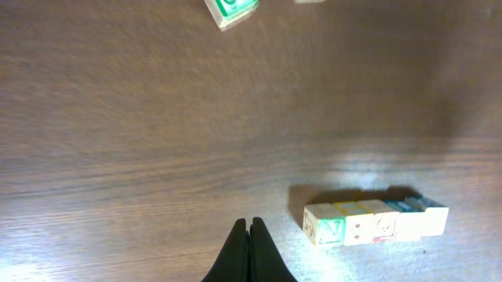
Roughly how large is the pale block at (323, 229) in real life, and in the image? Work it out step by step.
True size ≈ 4.1 cm
Edges: (323, 204), (323, 247)
Size in the image = 247 − 204 = 43 px
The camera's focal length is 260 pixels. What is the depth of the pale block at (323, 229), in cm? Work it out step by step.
Distance from the camera = focal length × true size / size in the image = 260 × 4.1 / 43 = 24.8 cm
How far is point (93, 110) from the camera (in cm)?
20.2
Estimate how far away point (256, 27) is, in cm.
21.9
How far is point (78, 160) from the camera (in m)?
0.206
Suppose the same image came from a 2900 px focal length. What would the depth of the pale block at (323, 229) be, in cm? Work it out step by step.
Distance from the camera = focal length × true size / size in the image = 2900 × 4.1 / 43 = 276.5 cm
